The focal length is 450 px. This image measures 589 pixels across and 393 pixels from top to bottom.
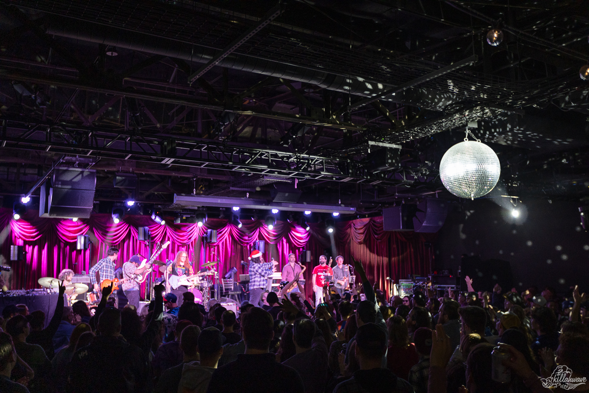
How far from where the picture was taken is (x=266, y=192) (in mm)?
14492

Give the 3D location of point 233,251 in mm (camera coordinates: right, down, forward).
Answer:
(-2259, 2058, 16891)

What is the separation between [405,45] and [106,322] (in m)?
4.65

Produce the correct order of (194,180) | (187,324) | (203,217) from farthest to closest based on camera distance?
(203,217)
(194,180)
(187,324)

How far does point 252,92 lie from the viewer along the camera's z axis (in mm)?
6371

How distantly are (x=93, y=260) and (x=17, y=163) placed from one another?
3.97 metres

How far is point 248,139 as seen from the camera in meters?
10.9

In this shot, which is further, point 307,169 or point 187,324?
point 307,169

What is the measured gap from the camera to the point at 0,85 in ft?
24.8

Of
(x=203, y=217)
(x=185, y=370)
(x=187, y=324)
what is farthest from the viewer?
(x=203, y=217)

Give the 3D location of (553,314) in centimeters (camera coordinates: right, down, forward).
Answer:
(201, 92, 353)

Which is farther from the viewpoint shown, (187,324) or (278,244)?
(278,244)

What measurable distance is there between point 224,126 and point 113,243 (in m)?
8.46

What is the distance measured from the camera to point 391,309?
16.7ft

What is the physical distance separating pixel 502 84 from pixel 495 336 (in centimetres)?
313

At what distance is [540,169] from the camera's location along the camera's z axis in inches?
432

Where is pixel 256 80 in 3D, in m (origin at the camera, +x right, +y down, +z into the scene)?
(-0.65, -1.99, 7.80)

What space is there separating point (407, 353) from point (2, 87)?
308 inches

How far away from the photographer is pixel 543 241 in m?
13.0

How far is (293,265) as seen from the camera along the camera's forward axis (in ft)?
43.1

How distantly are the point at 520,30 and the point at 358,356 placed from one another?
12.6 ft

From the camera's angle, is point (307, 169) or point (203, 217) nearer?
point (307, 169)

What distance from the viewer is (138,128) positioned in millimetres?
8039
